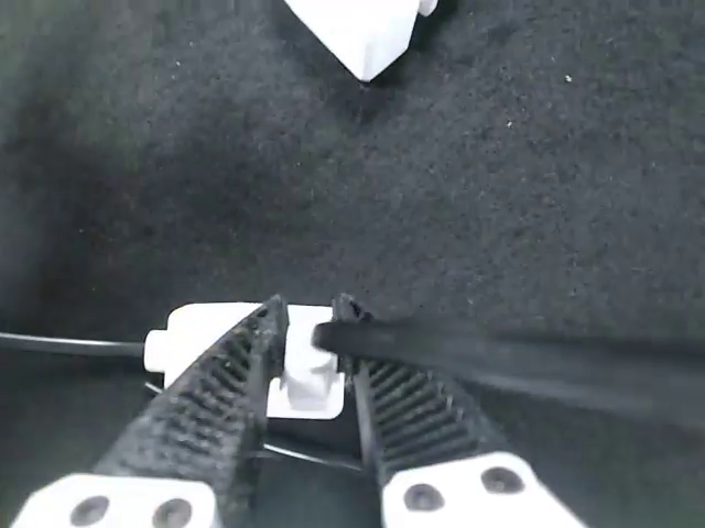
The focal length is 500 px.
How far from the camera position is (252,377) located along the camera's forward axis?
0.330 feet

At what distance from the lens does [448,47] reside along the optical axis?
0.15m

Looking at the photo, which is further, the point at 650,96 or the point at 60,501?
the point at 650,96

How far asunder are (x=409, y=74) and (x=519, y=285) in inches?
2.73

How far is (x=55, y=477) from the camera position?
0.14 meters

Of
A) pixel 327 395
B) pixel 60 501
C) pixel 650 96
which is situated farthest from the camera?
pixel 650 96

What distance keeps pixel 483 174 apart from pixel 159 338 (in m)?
0.10

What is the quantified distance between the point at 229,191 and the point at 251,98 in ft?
0.09

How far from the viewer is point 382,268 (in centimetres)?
14.5

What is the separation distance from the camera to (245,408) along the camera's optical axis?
0.303 feet

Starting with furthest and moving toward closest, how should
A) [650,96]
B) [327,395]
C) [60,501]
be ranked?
[650,96], [327,395], [60,501]

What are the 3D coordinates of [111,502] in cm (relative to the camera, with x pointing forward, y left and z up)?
(7.1, 3.3, -3.5)

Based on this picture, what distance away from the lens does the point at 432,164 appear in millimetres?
146

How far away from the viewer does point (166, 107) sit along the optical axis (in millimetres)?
147

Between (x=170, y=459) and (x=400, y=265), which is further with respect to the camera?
(x=400, y=265)

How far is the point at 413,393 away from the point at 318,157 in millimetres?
77

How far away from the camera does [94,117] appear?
0.15 meters

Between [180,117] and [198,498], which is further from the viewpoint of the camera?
[180,117]

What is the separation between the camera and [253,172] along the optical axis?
146 millimetres

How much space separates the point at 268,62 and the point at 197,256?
0.06 m

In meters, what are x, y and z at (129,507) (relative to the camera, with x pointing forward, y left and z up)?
(0.070, 0.030, -0.035)

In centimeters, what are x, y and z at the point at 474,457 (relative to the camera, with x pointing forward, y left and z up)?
(8.3, -2.1, -3.3)

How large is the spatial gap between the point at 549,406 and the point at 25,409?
0.15 meters
